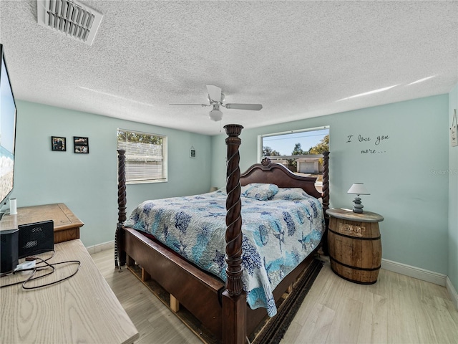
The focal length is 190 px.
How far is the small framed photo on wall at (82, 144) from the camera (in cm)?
296.5
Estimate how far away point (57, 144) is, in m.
2.773
